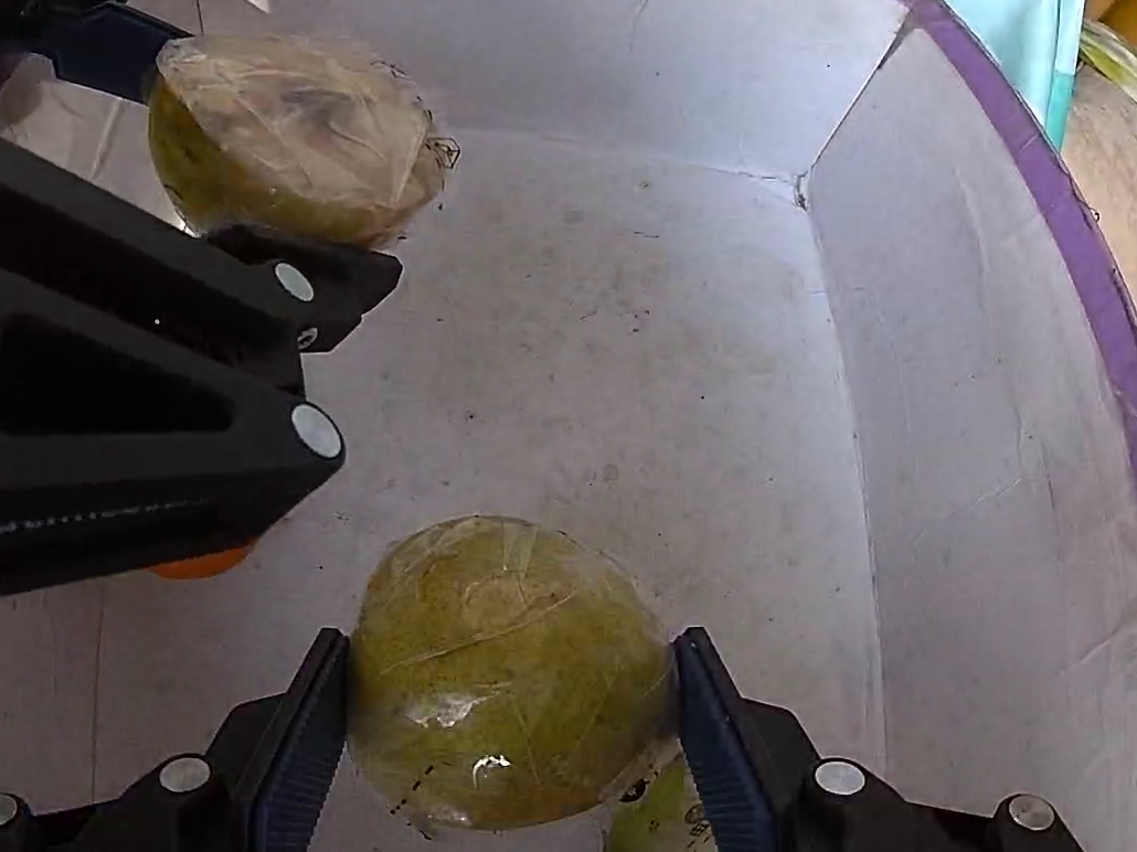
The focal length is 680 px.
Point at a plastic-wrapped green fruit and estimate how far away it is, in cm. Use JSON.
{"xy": [510, 688], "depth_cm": 9.6}
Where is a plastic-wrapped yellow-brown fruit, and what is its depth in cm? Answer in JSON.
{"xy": [296, 135], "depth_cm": 10.6}
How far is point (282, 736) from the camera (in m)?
0.083
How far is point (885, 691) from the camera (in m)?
0.188
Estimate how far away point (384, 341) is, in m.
0.201
